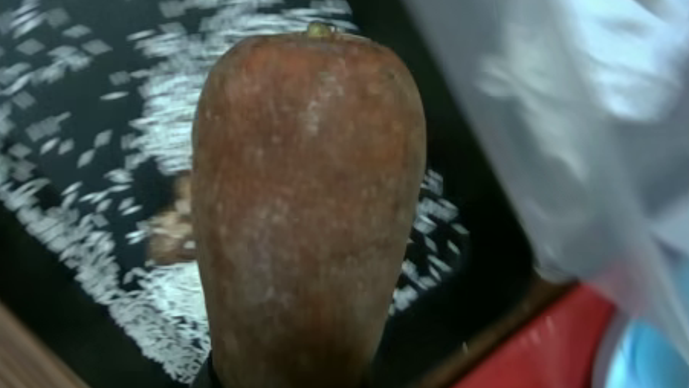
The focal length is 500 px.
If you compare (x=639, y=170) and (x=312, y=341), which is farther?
(x=639, y=170)

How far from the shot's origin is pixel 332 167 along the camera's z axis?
62 mm

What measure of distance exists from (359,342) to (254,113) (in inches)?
1.43

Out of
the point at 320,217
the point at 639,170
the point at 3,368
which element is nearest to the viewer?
the point at 320,217

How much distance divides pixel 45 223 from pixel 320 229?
0.19 m

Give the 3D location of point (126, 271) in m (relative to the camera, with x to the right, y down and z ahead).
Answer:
(-0.100, 0.035, 0.217)

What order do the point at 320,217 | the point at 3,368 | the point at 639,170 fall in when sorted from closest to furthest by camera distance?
the point at 320,217, the point at 3,368, the point at 639,170

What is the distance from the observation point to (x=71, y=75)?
19.1 cm

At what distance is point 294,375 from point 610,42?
0.745ft

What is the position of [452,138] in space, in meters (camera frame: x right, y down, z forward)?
(0.050, -0.026, 0.239)

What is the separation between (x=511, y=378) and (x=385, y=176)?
276 millimetres

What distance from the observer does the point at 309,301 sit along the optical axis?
0.07 metres

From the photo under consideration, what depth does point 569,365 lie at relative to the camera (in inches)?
12.25

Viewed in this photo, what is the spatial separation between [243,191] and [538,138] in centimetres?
21.9

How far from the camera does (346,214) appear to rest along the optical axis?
64 mm

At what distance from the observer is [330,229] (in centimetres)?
6.4

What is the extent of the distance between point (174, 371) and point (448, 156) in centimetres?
17.0

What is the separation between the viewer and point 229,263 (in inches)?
2.60

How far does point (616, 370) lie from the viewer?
12.34 inches

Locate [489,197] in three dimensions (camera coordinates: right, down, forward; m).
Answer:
(0.073, 0.002, 0.260)

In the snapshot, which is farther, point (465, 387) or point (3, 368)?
point (465, 387)

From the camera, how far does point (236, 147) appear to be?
0.06 meters

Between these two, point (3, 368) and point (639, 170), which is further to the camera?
point (639, 170)
